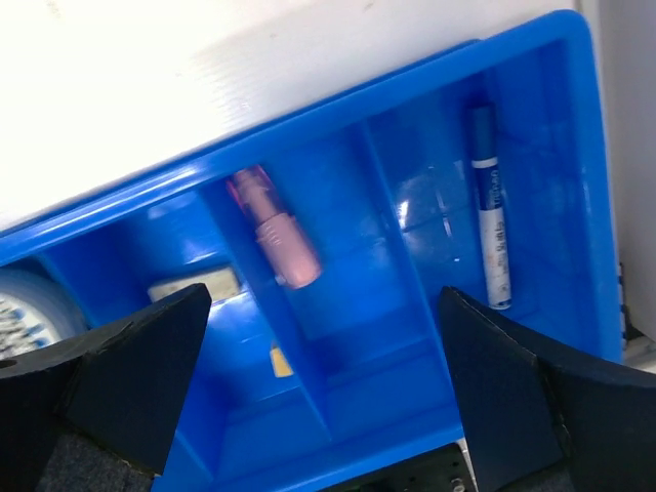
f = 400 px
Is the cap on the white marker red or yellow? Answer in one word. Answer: Blue
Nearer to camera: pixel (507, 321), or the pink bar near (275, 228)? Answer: Of pixel (507, 321) and the pink bar near (275, 228), nearest the camera position is pixel (507, 321).
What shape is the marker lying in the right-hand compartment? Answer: Long, thin cylinder
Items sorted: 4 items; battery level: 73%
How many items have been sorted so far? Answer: 4 items
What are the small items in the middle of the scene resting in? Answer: They are resting in a plastic tray split into compartments by dividers.
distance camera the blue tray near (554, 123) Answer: Measured from the camera, the blue tray near (554, 123) is 18 cm away.
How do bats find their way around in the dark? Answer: Most bats use echolocation, making high-pitched sounds and listening for the echoes.
